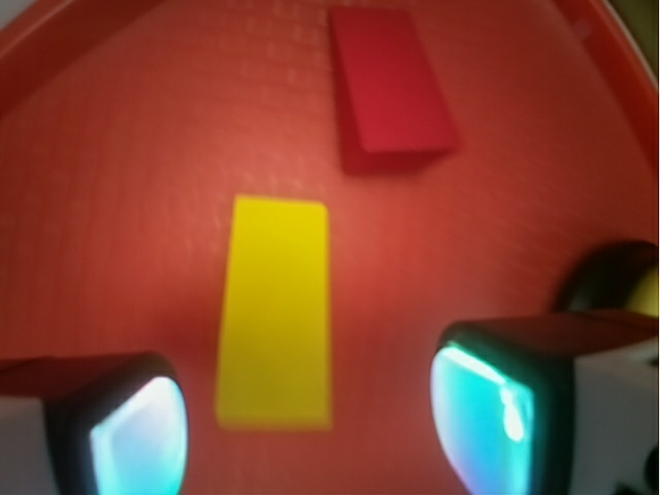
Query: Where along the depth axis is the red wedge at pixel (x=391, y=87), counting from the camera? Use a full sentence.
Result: The red wedge at pixel (x=391, y=87) lies at roughly 3.7in from the camera.
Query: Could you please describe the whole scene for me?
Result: The camera looks down on a textured red surface with raised edges, like a tray or bin. A yellow block lies near the middle and a red one lies above it, while a dark, rounded object with some yellow is partly visible at the right. Two gripper fingers with glowing bluish-green faces come in at the lower left and lower right.
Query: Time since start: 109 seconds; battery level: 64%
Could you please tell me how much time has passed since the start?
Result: 109 seconds
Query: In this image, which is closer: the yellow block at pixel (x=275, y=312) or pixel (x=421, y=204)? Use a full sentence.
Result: From the camera's viewpoint, the closer of the yellow block at pixel (x=275, y=312) and pixel (x=421, y=204) is the yellow block at pixel (x=275, y=312).
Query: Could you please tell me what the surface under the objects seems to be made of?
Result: It seems to be made of textured plastic.
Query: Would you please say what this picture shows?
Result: It shows a yellow block and a red block on a red surface, with a pair of gripper fingers reaching in from the lower edge.
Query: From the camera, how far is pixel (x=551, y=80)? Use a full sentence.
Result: The camera is separated from pixel (x=551, y=80) by 4.9in.
